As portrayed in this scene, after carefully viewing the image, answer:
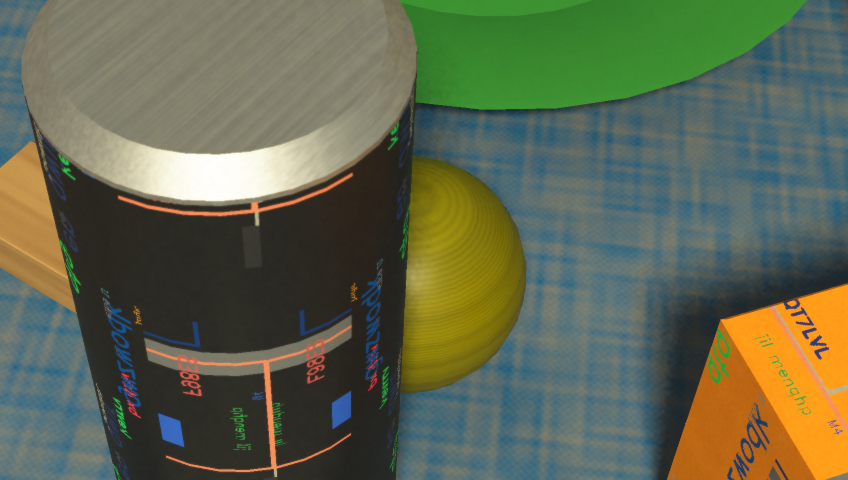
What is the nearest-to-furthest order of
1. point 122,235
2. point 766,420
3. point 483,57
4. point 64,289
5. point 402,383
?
point 122,235 < point 766,420 < point 402,383 < point 64,289 < point 483,57

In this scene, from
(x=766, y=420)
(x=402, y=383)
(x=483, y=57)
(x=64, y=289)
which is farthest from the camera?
(x=483, y=57)

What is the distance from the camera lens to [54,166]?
193 millimetres

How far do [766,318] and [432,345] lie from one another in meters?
0.07

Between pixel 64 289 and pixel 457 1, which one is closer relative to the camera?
pixel 64 289

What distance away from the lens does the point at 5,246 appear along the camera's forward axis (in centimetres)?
32.8

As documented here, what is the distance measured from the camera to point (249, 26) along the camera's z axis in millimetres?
197

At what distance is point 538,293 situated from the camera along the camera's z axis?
340 millimetres

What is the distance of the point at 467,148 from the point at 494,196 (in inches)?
2.53

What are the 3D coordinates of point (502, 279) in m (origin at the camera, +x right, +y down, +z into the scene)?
(0.016, 0.008, 0.294)

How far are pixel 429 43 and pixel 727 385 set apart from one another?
0.498 feet

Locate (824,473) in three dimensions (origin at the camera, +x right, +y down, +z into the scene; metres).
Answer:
(0.062, 0.036, 0.230)

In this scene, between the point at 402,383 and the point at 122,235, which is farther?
the point at 402,383

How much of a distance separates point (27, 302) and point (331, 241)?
0.16 metres

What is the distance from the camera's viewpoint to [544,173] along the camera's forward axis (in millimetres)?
363

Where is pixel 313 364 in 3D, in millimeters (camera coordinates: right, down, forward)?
(-16, 18, 217)

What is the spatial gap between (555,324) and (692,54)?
0.09 m

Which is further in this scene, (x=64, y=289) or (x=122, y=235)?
(x=64, y=289)

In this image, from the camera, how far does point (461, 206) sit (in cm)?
29.3

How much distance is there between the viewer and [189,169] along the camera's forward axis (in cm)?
18.3

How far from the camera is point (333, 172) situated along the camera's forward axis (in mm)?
187

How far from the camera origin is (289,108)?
0.19 meters

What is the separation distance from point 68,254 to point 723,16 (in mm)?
223
